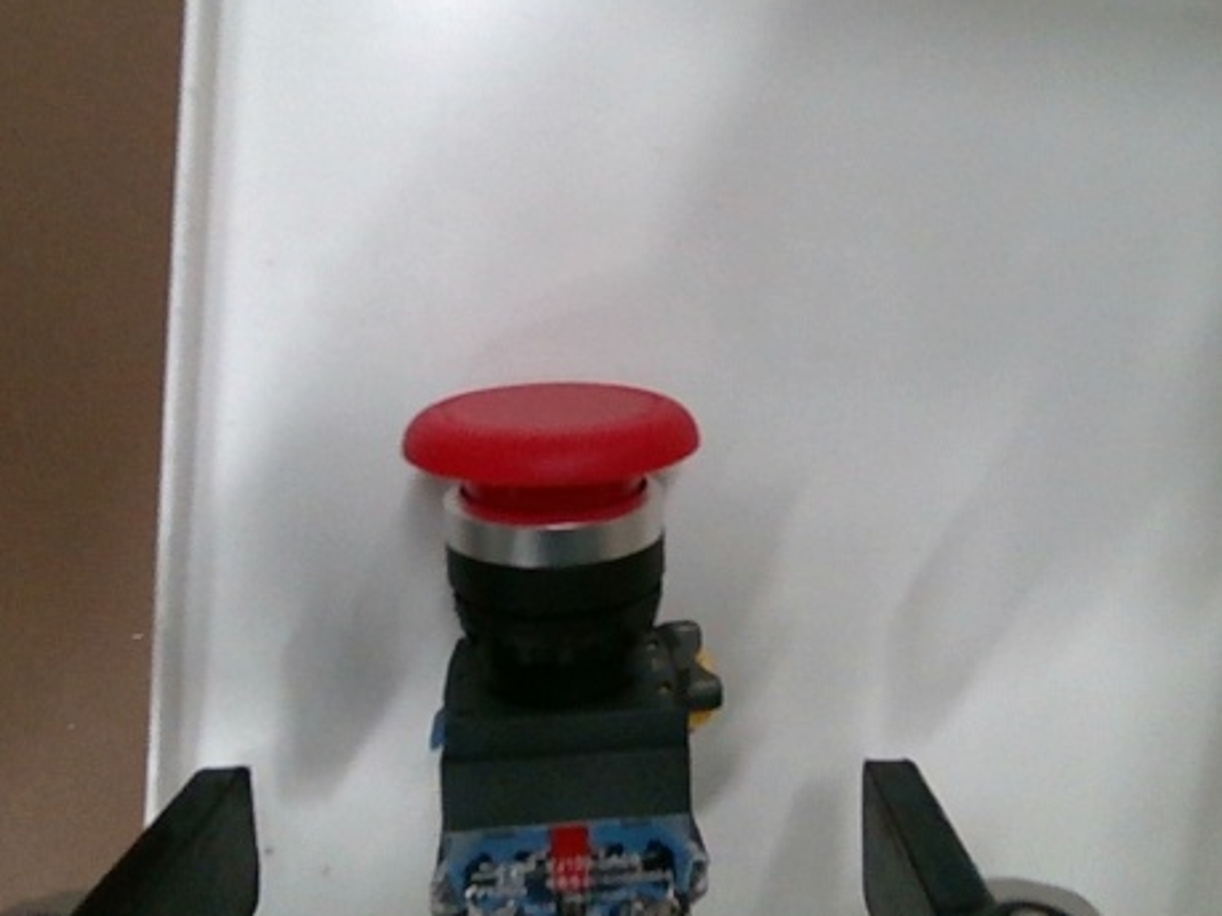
camera range to the red cap (millimetres):
186
the red cap measured length (millimetres):
55
